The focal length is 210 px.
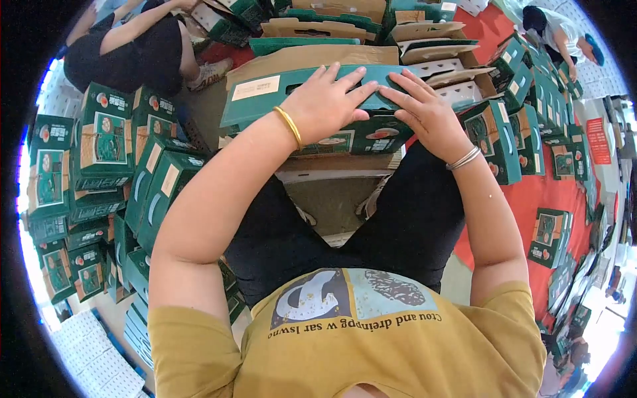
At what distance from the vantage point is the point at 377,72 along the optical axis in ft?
0.979

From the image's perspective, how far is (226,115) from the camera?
0.264m

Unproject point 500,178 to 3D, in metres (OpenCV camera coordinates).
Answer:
(0.618, -0.089, 0.574)

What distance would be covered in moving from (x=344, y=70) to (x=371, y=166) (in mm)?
266

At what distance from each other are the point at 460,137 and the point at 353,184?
538mm

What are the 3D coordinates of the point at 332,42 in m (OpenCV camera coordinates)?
(-0.005, -0.427, 0.424)

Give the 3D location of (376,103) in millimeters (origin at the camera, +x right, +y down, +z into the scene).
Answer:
(58, -137, 255)

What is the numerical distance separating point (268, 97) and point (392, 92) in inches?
7.14

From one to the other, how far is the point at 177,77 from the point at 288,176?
760 millimetres

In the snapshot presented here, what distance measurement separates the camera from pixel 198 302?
0.156 m

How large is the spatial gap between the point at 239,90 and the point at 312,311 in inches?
13.25

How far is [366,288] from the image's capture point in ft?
0.753

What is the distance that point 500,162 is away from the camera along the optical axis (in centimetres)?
56.7

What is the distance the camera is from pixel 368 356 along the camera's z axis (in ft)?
0.502

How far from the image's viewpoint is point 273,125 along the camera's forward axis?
21.2 cm

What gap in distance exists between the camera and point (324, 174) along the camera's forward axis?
512mm

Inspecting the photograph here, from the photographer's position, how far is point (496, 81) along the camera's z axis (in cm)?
59.2

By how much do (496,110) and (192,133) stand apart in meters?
1.232
